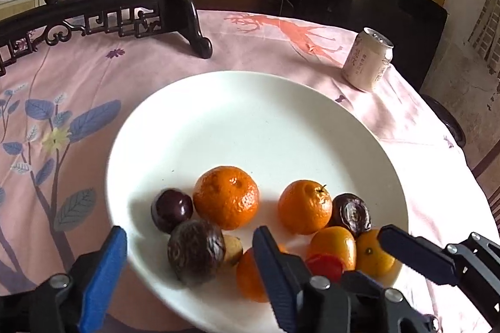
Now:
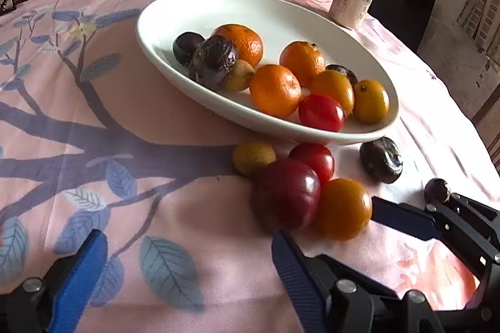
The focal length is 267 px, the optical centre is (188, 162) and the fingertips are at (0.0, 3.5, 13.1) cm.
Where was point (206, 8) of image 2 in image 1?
[199, 107]
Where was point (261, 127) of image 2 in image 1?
out of view
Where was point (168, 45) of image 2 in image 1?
[148, 196]
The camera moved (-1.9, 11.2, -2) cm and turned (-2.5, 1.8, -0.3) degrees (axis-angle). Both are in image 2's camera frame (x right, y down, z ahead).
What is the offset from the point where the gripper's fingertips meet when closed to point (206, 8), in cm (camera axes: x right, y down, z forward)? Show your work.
In image 1: (199, 107)
Lens distortion: too large to triangulate
Depth ≈ 27.1 cm
Right of the camera ≈ 2.1 cm
Down from the camera ≈ -17.7 cm
Offset = (right, down, depth) - fingertips = (2.1, -17.7, 27.1) - (0.0, 3.5, 13.1) = (2.1, -21.2, 14.0) cm
Between the fingers? no
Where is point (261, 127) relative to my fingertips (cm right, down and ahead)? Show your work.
In image 1: out of view, so can't triangulate
Depth ≈ 15.0 cm
Right of the camera ≈ 4.3 cm
Down from the camera ≈ -2.0 cm
Offset = (right, down, depth) - fingertips = (4.3, -2.0, 15.0) - (0.0, 3.5, 13.1) = (4.3, -5.5, 1.9) cm
Between the fingers? no
